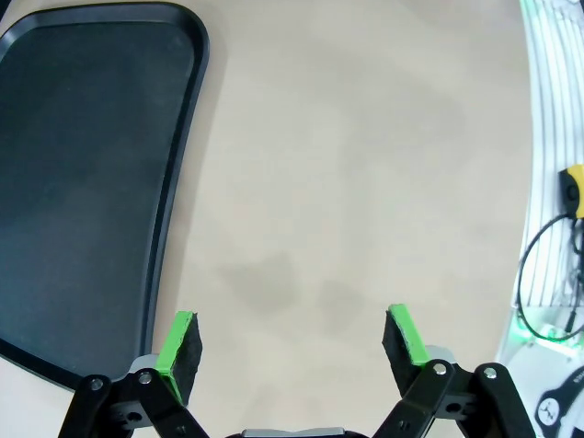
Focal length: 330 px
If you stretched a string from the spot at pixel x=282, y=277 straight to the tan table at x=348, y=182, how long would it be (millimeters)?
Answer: 87 mm
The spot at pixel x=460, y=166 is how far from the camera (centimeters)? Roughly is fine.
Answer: 26 cm
